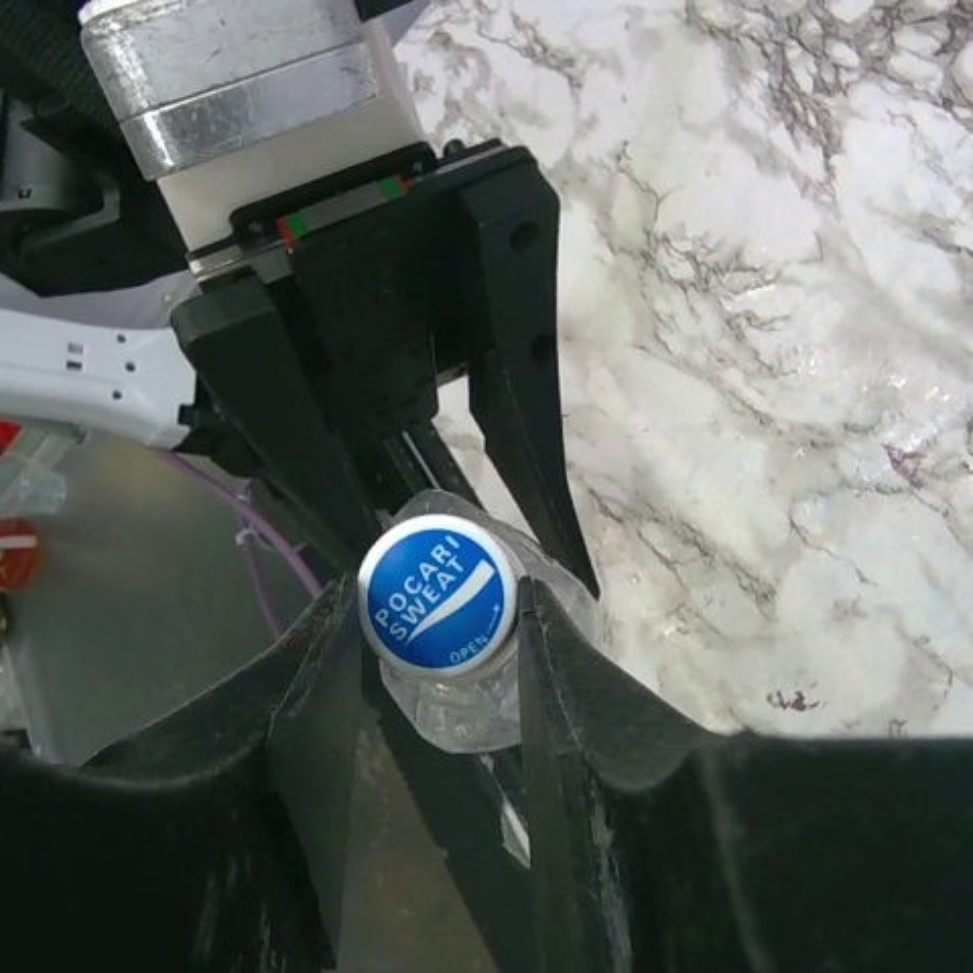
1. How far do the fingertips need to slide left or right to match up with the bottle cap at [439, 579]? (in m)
left by 0.001 meters
